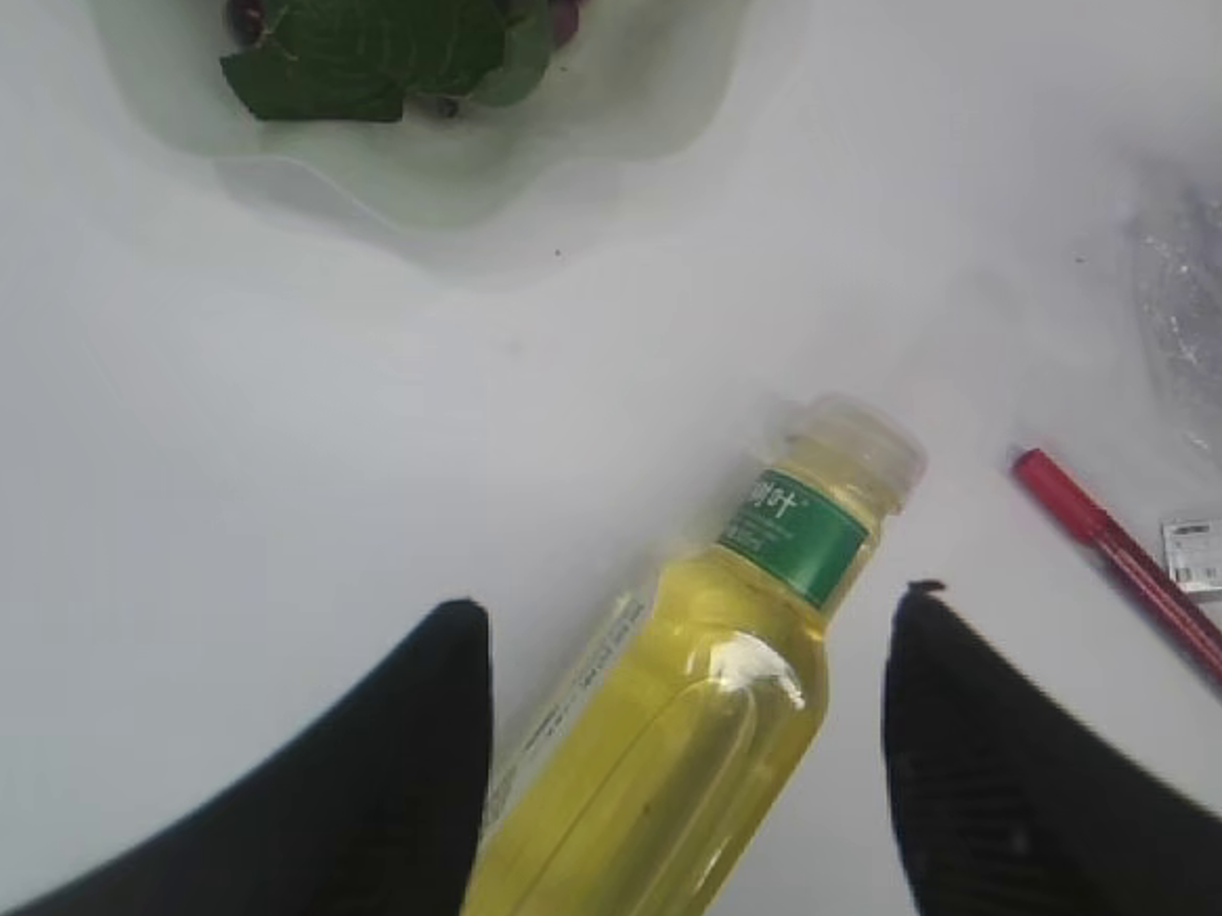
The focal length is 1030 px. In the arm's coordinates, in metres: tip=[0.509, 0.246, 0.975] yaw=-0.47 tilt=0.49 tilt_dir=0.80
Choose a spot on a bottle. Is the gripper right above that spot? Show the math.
Bottle: at (644, 778)
Spot straight below the gripper: (576, 564)
Gap right in the image ≈ 0.016 m
Gap up in the image ≈ -0.053 m
Image right, in the arm's axes = (cos(yaw), sin(yaw)) = (cos(-0.47), sin(-0.47)) = (0.892, -0.453)
Image up, in the arm's axes = (-sin(yaw), cos(yaw)) = (0.453, 0.892)
Move = gap right · image right + gap up · image up = 0.016 · (0.892, -0.453) + (-0.053) · (0.453, 0.892) = (-0.010, -0.055) m
Target = tip + move = (0.509, 0.246) + (-0.010, -0.055) = (0.499, 0.191) m
Length of the move = √((-0.010)² + (-0.055)²) = 0.056 m
Lined up (within 0.02 m)? 0.056 ≥ 0.02, so no
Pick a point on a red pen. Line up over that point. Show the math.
Red pen: at (1036, 470)
Spot straight below the gripper: (576, 564)
Gap right in the image ≈ 0.154 m
Gap up in the image ≈ 0.032 m
Image right, in the arm's axes = (cos(yaw), sin(yaw)) = (cos(-0.47), sin(-0.47)) = (0.892, -0.453)
Image up, in the arm's axes = (-sin(yaw), cos(yaw)) = (0.453, 0.892)
Move = gap right · image right + gap up · image up = 0.154 · (0.892, -0.453) + 0.032 · (0.453, 0.892) = (0.152, -0.041) m
Target = tip + move = (0.509, 0.246) + (0.152, -0.041) = (0.661, 0.205) m
Length of the move = √(0.152² + (-0.041)²) = 0.157 m
Lined up before moving (within 0.02 m)? 0.157 ≥ 0.02, so no
